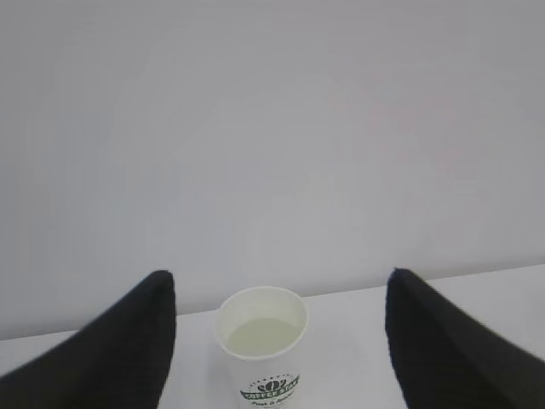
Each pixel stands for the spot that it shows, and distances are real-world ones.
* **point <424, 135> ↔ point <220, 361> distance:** 0.356 m.
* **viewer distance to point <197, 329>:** 0.537 m.
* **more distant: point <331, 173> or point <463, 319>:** Point <331, 173>.
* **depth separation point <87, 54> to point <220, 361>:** 0.087 m.
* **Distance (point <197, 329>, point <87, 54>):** 0.345 m.
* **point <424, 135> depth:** 0.496 m.
